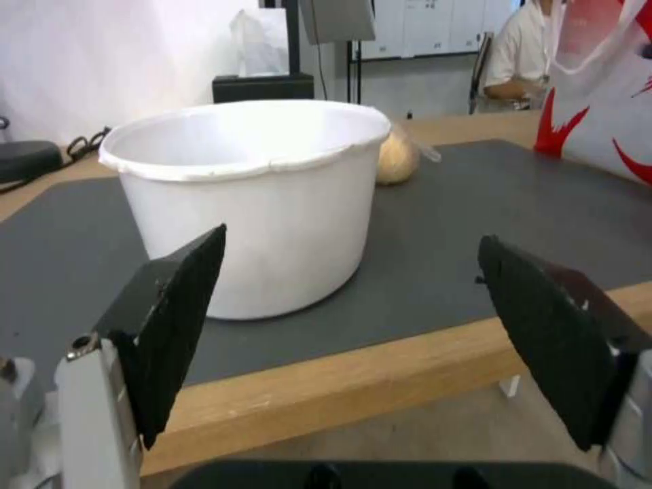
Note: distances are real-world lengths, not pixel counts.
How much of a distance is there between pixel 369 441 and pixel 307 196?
1071 mm

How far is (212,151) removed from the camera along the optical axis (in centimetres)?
36.7

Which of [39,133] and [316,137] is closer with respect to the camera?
[316,137]

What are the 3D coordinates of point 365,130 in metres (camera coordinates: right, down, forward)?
(0.037, -0.083, 0.311)

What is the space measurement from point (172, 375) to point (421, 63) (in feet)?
11.330

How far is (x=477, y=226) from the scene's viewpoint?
368 mm

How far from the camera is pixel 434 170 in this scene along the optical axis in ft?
1.699

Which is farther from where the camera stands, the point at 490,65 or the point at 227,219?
the point at 490,65

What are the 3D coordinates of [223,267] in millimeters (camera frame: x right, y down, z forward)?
(-69, 9, 221)

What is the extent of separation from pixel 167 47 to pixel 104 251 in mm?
496

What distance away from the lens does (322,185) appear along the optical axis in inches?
8.52

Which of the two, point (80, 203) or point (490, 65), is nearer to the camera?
point (80, 203)

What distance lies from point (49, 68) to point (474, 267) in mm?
831

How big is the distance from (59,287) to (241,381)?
19.2 cm

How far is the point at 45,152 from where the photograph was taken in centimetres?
55.2

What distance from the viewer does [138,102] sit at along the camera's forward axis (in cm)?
71.1

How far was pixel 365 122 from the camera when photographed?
0.313 metres

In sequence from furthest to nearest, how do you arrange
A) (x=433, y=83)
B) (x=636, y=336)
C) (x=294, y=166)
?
(x=433, y=83), (x=294, y=166), (x=636, y=336)

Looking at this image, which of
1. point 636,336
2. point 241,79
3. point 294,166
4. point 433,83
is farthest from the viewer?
point 433,83

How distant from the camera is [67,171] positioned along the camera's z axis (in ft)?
1.805

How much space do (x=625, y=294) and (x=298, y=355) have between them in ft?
0.888

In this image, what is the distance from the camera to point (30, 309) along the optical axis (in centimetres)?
25.9

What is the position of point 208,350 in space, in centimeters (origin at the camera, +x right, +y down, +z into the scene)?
(-8.2, 5.3, 22.8)
